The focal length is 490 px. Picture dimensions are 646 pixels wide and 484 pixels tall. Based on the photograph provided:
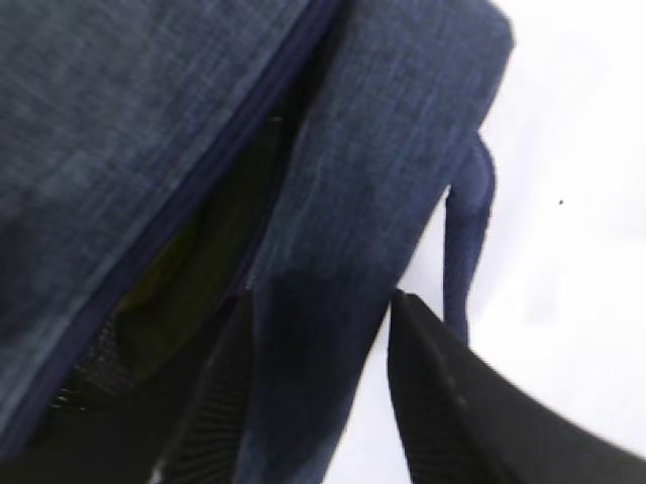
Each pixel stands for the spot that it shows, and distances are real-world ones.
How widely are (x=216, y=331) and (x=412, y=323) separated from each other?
3.9 centimetres

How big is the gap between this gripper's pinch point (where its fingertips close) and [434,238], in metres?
0.230

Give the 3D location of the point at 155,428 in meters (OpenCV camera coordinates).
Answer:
(-0.023, 0.028, 0.068)

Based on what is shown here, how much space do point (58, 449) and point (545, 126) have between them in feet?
1.211

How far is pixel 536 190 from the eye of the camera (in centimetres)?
36.0

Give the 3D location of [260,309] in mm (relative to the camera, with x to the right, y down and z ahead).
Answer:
(-17, 22, 130)

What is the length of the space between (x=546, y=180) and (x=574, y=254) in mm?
59

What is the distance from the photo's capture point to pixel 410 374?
10.0 cm

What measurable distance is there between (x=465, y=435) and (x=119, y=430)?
4.7cm

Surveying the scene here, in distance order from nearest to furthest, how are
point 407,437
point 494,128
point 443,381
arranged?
point 443,381 → point 407,437 → point 494,128

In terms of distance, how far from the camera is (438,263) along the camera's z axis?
0.339 metres

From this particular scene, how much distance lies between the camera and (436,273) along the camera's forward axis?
33.8 centimetres

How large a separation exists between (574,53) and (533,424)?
1.208ft

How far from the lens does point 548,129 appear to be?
36.2 cm

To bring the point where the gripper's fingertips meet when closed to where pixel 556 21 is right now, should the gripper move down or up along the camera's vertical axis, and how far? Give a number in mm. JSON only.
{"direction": "up", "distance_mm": 172}

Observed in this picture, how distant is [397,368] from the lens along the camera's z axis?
0.364ft

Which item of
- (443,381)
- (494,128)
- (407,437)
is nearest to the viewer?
(443,381)

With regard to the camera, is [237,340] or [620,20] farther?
[620,20]

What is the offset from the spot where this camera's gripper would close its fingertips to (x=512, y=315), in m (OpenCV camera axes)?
(0.134, 0.040, 0.234)

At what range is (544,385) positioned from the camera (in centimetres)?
36.1

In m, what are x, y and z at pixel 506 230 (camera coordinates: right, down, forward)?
(0.129, 0.005, 0.354)

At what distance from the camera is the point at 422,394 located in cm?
9.1

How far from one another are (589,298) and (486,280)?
0.292 ft

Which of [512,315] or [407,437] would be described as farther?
[512,315]

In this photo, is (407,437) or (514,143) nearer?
(407,437)

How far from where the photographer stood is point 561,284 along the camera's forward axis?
0.366 m

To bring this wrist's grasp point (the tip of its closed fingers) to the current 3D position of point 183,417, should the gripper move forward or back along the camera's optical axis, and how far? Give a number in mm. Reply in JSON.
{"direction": "back", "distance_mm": 51}
